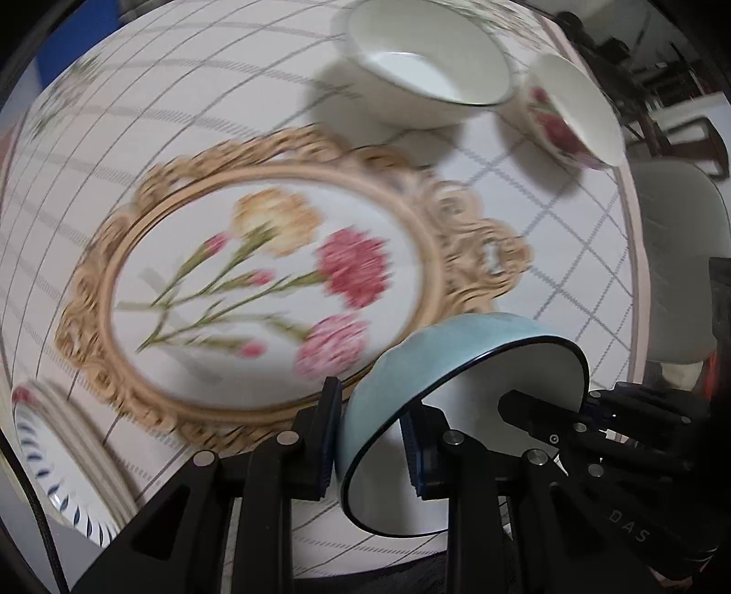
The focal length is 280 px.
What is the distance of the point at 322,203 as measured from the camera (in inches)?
6.65

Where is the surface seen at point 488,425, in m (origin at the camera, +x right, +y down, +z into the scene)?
(0.065, 0.060, 0.130)

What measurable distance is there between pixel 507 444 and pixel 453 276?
0.115m

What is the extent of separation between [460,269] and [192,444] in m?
0.240

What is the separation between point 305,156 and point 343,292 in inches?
3.76

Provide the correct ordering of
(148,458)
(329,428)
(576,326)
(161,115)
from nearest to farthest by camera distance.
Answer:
1. (329,428)
2. (161,115)
3. (148,458)
4. (576,326)

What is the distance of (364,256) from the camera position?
0.177 metres

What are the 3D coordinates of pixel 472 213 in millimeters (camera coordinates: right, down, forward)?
(78, -72, 187)

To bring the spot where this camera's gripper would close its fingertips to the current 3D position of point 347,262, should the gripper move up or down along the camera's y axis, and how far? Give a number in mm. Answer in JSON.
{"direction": "up", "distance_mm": 66}

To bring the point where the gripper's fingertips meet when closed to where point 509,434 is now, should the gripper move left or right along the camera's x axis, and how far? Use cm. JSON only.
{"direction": "right", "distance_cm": 7.7}

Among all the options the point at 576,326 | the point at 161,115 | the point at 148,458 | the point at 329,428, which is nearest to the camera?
the point at 329,428

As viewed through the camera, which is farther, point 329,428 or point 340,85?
point 340,85

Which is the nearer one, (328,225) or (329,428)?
(329,428)

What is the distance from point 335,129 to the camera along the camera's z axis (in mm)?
164

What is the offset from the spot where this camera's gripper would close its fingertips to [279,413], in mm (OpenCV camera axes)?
(-58, 34, 47)

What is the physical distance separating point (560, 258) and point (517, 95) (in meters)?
0.147

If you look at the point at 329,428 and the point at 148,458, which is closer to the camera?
the point at 329,428

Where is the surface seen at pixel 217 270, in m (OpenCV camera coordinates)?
(-0.095, -0.027, 0.162)

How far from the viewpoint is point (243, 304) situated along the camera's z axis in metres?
0.167

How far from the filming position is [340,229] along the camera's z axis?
17.3 cm

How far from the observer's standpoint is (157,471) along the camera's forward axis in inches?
6.47

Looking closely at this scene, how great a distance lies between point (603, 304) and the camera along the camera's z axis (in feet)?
0.733

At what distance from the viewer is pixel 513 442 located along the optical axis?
12.3cm

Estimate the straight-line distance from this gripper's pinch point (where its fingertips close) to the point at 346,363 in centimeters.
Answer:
5.3

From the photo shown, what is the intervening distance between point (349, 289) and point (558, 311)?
18.5 cm

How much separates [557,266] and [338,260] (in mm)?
188

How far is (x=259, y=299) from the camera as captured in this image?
0.169 meters
